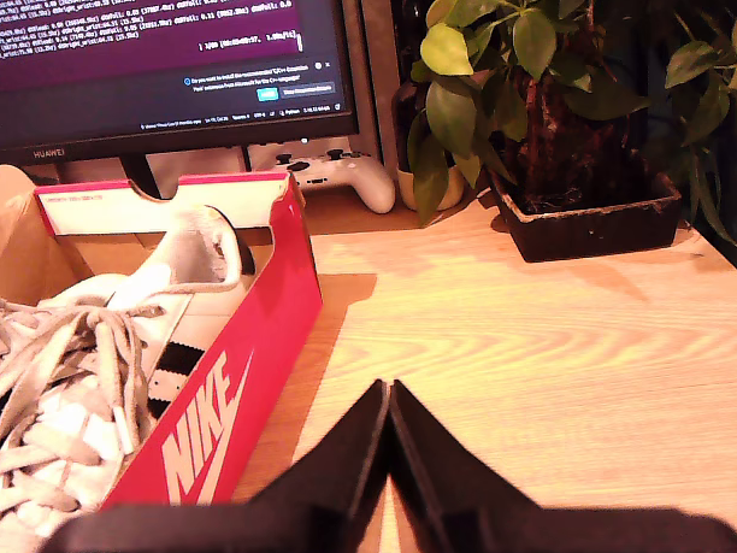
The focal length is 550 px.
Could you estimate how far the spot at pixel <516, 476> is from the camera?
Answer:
26 centimetres
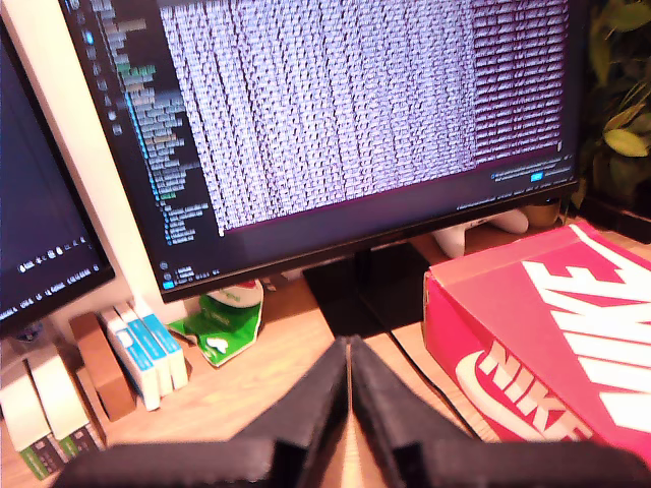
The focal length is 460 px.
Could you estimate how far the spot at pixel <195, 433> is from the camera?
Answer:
47 centimetres
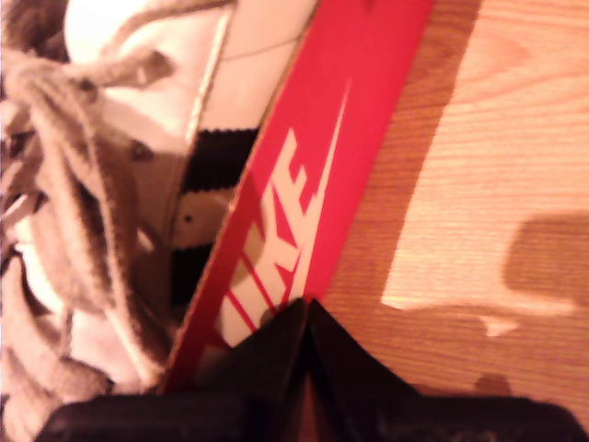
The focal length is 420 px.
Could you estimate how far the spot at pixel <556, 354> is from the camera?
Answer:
13 centimetres
